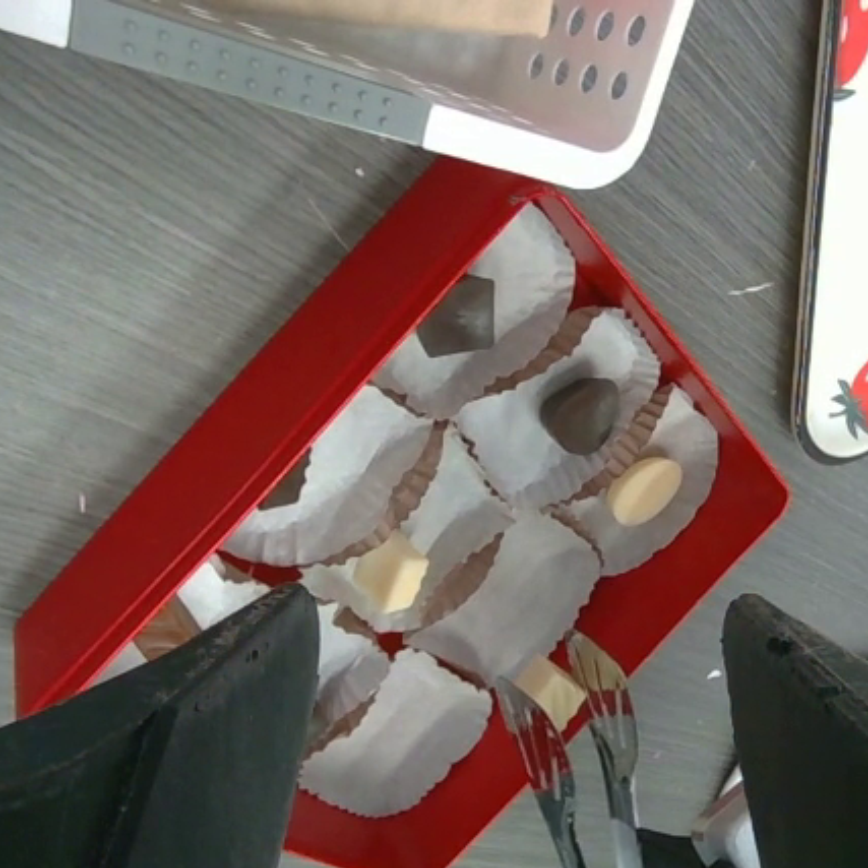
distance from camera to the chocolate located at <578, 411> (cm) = 36
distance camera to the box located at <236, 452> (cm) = 28
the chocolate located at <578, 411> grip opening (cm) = 3
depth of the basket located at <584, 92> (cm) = 26
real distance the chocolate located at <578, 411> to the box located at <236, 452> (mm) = 141
